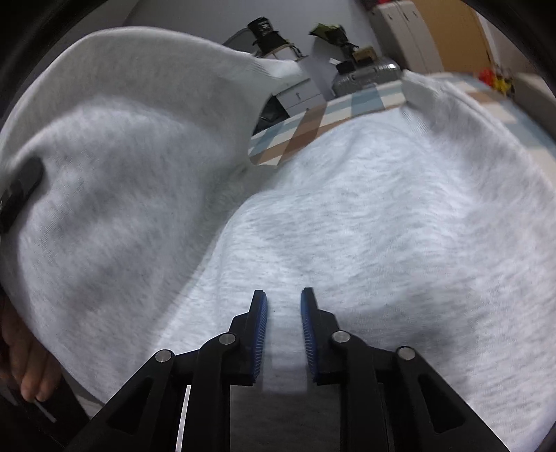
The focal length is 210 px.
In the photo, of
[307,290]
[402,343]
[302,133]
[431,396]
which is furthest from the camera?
[302,133]

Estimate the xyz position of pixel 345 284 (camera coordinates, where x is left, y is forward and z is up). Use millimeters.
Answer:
(-33, 110, -23)

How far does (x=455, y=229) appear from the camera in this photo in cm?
8.7

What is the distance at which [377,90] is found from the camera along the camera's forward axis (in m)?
0.34

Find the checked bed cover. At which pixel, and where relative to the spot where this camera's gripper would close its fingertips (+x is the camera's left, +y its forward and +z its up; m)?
(295,132), offset (-0.023, 0.268, 0.257)

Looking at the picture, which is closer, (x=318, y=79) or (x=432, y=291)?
(x=432, y=291)

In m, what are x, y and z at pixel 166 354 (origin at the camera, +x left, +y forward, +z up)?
(0.044, 0.063, -0.042)

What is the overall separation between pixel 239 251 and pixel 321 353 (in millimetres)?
91

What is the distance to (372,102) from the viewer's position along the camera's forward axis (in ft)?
1.02

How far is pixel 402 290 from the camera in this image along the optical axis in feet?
0.29

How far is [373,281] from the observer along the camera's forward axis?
0.10 metres

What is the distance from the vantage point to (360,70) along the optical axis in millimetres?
981

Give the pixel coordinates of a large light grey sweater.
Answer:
(382, 209)

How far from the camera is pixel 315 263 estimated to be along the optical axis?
12.4 centimetres

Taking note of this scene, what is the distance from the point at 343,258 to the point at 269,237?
5.2 cm

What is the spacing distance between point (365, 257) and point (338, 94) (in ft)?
4.66

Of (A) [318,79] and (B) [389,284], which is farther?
(A) [318,79]

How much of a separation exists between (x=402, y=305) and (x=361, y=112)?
1.133ft

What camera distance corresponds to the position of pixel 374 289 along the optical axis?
100 millimetres
